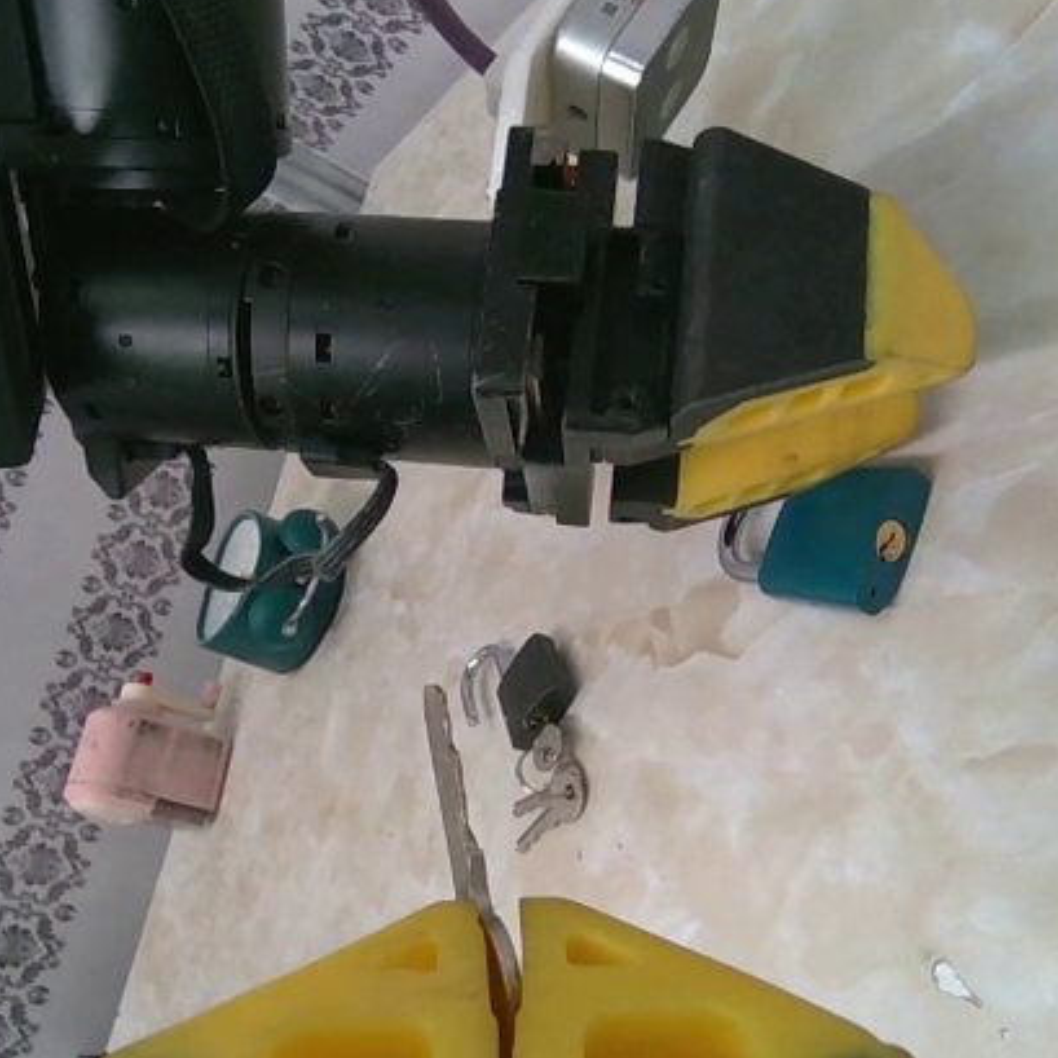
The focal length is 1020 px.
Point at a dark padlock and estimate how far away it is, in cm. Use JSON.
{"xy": [539, 684], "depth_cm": 35.1}
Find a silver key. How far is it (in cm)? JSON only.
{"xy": [562, 800], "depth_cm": 33.4}
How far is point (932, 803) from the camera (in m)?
0.22
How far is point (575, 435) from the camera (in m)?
0.20
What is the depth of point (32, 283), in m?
0.21
